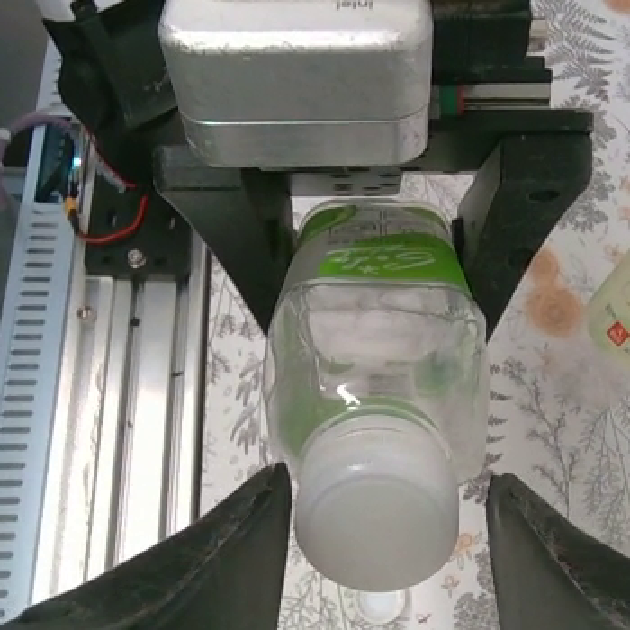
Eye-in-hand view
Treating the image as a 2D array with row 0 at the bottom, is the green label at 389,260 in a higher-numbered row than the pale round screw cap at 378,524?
yes

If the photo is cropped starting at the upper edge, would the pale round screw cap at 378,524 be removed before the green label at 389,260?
no

